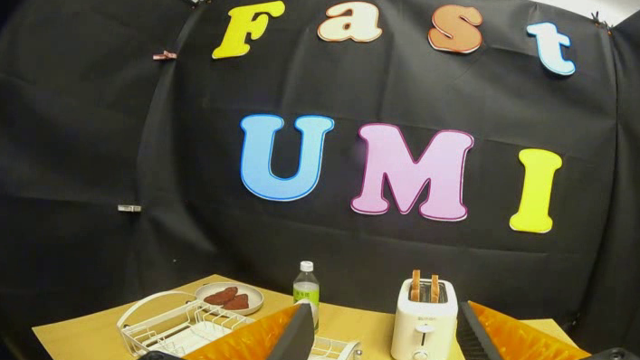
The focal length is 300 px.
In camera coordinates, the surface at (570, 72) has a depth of 28 in.
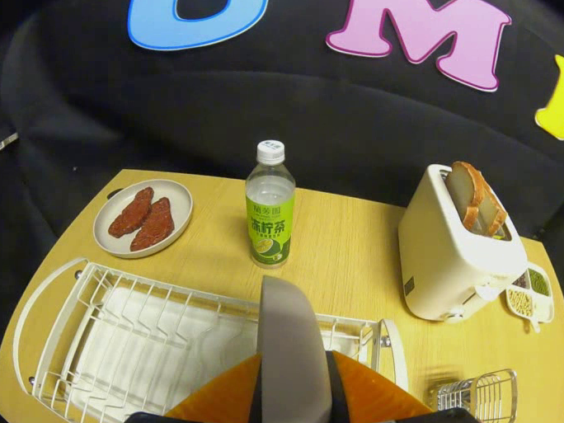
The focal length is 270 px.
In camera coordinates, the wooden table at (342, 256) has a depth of 16 in.
